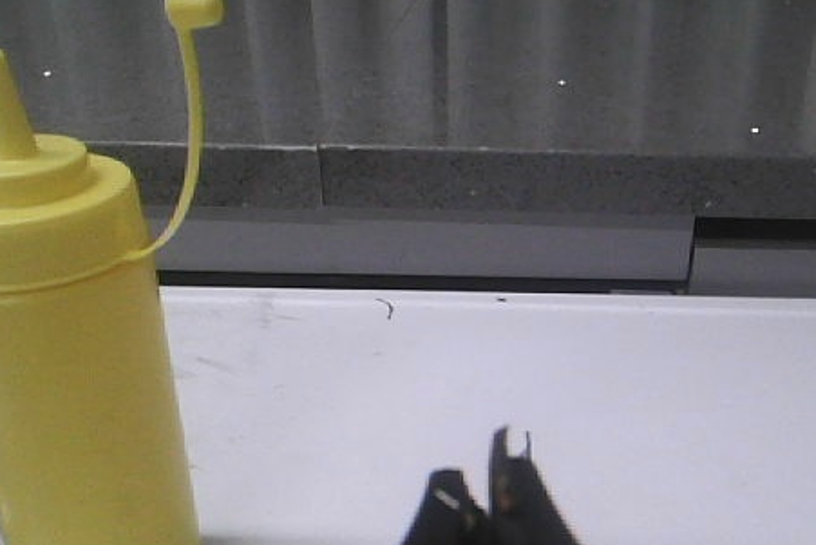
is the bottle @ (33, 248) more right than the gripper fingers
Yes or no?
no

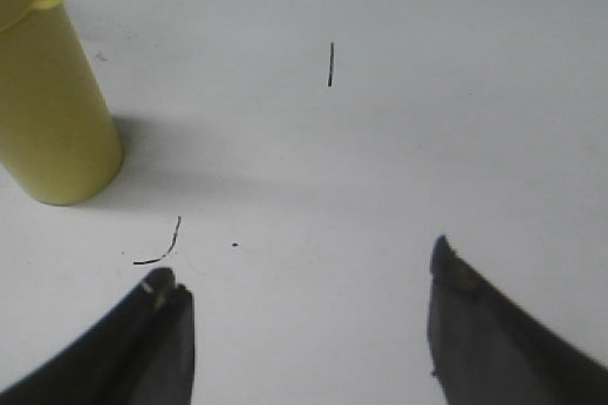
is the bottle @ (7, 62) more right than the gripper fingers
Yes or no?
no

